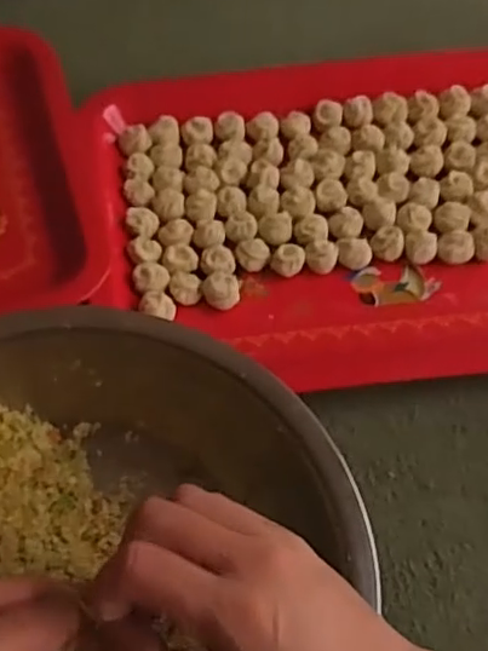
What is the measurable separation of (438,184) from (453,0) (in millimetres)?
221

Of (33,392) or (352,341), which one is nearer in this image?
(33,392)

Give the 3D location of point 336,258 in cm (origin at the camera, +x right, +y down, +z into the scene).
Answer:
(5.9, -4.2, 50.1)

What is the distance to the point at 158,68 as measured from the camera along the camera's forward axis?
0.63 meters

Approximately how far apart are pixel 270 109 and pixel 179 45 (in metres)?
0.13

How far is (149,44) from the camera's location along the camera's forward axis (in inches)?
25.02

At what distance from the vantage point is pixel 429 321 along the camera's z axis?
1.613 feet

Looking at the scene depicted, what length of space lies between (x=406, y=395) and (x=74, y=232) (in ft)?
0.79

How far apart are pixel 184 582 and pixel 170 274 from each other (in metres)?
0.28

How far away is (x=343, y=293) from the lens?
49.8 centimetres

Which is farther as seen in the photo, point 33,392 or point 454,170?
point 454,170

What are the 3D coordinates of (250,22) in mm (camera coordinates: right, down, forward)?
(0, -254, 660)

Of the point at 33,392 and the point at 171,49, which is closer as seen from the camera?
the point at 33,392

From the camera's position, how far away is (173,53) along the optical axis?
2.098 ft

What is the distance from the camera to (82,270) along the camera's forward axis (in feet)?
1.52

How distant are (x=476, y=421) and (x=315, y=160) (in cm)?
21.7

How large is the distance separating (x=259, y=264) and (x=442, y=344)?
5.10 inches

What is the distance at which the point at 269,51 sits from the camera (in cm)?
65.5

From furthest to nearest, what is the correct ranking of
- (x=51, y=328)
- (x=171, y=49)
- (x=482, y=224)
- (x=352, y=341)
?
(x=171, y=49) → (x=482, y=224) → (x=352, y=341) → (x=51, y=328)

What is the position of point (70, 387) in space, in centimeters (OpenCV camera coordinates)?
(-10.1, 3.7, 40.1)

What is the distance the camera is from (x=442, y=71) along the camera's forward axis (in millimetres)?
595

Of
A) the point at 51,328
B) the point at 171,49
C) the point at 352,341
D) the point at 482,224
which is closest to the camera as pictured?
the point at 51,328

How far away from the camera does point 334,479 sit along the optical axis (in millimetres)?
346
